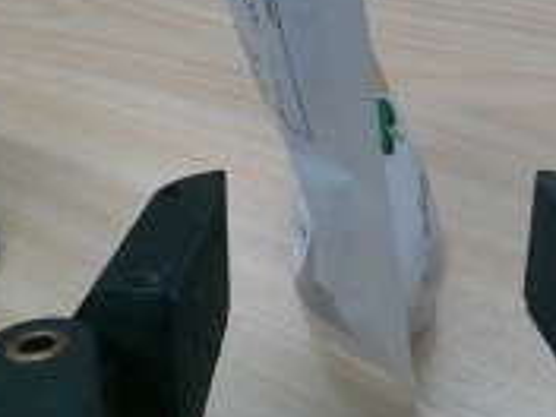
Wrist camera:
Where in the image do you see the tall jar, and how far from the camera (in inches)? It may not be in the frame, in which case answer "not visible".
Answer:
not visible
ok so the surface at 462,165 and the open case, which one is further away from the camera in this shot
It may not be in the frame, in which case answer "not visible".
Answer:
not visible
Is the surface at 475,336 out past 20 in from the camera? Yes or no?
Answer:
no
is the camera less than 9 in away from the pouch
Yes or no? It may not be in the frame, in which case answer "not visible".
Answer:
yes
